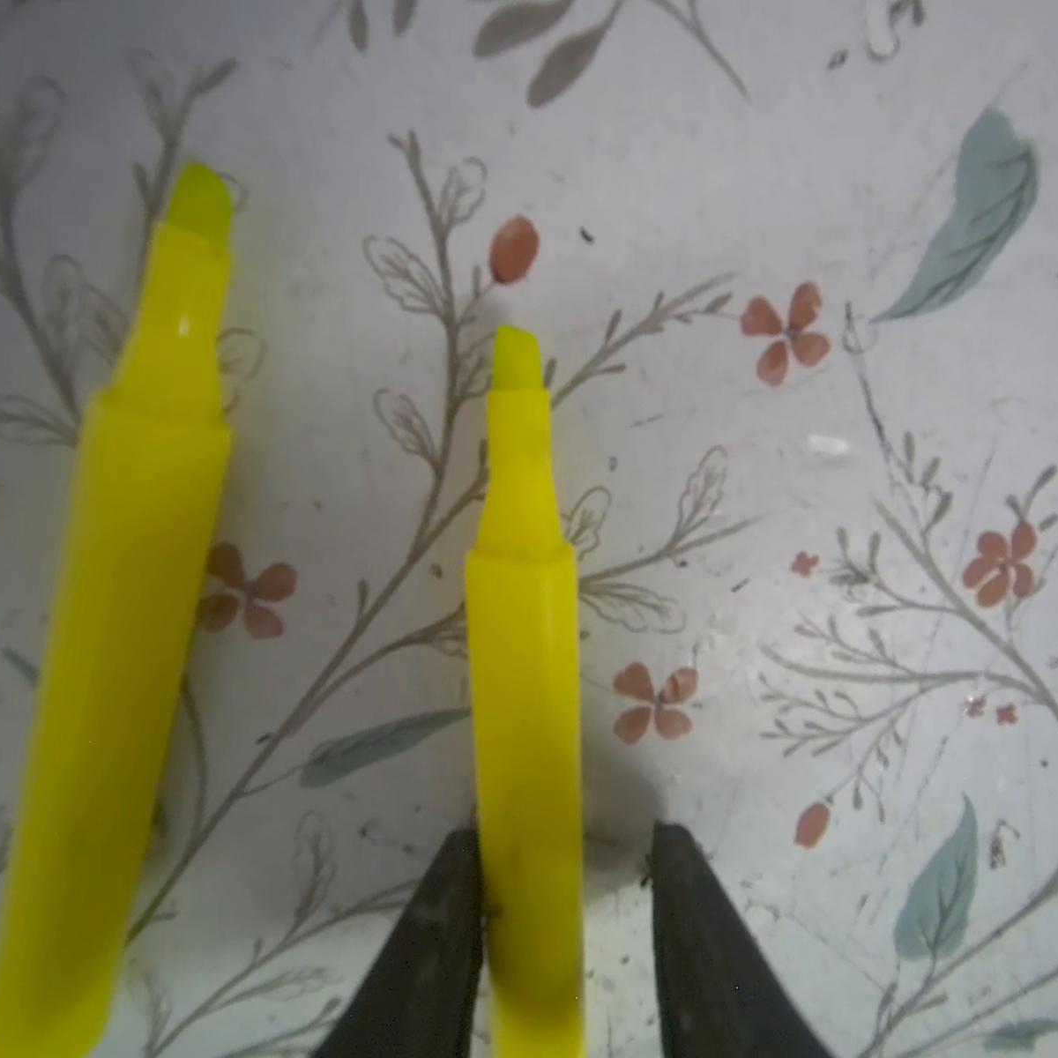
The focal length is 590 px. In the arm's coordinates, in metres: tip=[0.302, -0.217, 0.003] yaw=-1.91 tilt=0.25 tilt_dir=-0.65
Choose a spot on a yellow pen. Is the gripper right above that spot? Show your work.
Yellow pen: at (152, 435)
Spot straight below the gripper: (585, 858)
Offset right in the image ≈ -0.050 m
Offset up in the image ≈ 0.065 m
Image right, in the arm's axes = (cos(yaw), sin(yaw)) = (cos(-1.91), sin(-1.91)) = (-0.333, -0.943)
Image up, in the arm's axes = (-sin(yaw), cos(yaw)) = (0.943, -0.333)
Move = offset right × image right + offset up × image up = -0.050 × (-0.333, -0.943) + 0.065 × (0.943, -0.333) = (0.078, 0.026) m
Target = tip + move = (0.302, -0.217) + (0.078, 0.026) = (0.380, -0.191) m
Length of the move = √(0.078² + 0.026²) = 0.082 m
Lined up (within 0.02 m)? 0.082 ≥ 0.02, so no
